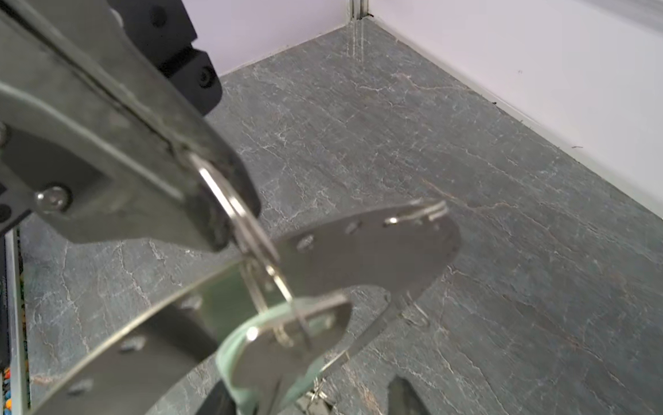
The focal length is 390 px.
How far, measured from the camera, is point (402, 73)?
68.6cm

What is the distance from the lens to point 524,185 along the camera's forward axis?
1.727 ft

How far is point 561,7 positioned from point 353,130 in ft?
1.03

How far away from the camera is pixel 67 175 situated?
3.79 inches

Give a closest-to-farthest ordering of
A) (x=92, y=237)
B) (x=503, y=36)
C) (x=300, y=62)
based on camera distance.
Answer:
(x=92, y=237) → (x=503, y=36) → (x=300, y=62)

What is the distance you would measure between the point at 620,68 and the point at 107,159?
1.965 feet

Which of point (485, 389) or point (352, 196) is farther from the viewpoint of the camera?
point (352, 196)

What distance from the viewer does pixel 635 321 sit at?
1.370 ft

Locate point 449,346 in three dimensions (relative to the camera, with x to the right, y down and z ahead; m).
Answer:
(0.118, 0.130, 0.409)

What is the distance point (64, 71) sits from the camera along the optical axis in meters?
0.07

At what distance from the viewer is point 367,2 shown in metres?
0.83

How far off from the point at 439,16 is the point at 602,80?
11.35 inches

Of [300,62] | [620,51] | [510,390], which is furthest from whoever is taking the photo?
[300,62]

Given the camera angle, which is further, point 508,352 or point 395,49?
point 395,49

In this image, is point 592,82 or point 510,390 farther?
point 592,82

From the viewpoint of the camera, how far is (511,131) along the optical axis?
586mm

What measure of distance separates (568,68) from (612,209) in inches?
7.39

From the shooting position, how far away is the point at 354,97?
655mm

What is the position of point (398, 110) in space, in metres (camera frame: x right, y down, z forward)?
(0.107, -0.150, 0.628)

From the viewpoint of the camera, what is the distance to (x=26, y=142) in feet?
0.28

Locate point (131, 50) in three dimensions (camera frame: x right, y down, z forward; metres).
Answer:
(-0.039, -0.029, 0.071)

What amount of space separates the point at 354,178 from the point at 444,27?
343mm

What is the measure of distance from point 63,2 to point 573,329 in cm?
47.9
